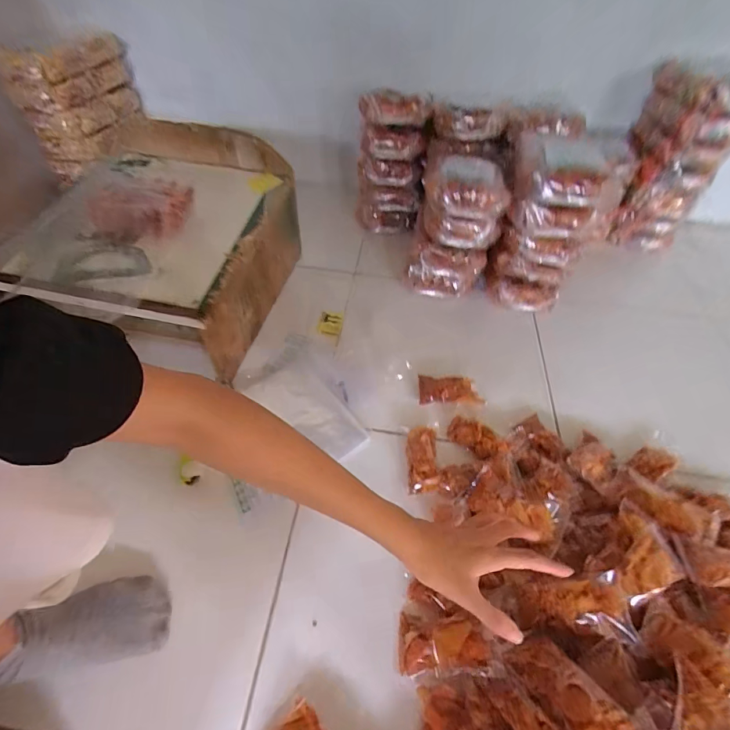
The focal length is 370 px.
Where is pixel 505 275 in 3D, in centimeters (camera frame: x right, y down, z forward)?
(28.8, -18.4, 76.7)

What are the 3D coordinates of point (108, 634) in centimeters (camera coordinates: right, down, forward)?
(-27.6, 29.0, 40.1)

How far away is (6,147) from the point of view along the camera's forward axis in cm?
96.6

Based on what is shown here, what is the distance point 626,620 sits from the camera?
386mm

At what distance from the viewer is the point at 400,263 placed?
2.831 feet

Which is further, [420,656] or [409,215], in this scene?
[409,215]

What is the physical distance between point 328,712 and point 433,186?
78.8 centimetres

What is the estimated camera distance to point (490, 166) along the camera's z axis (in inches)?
29.18

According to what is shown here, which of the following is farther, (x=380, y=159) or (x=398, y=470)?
(x=380, y=159)

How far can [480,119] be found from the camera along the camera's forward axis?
80.8 centimetres

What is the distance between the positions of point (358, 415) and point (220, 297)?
28.4 cm

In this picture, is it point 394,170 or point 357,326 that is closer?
point 357,326

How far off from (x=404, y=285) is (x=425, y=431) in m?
0.383

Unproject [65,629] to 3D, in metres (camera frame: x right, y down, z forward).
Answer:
(-0.314, 0.277, 0.391)

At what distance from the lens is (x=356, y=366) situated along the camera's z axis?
675 millimetres

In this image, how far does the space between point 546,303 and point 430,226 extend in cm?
29.5

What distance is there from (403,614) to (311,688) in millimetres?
127

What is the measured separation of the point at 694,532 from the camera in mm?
472

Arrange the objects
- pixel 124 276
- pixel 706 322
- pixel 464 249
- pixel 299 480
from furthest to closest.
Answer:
pixel 706 322 > pixel 464 249 > pixel 124 276 > pixel 299 480

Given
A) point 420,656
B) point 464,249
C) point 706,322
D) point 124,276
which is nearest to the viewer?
point 420,656

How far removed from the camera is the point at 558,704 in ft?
1.132

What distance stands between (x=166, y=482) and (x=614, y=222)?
3.711 ft

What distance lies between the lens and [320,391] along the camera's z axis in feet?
2.072
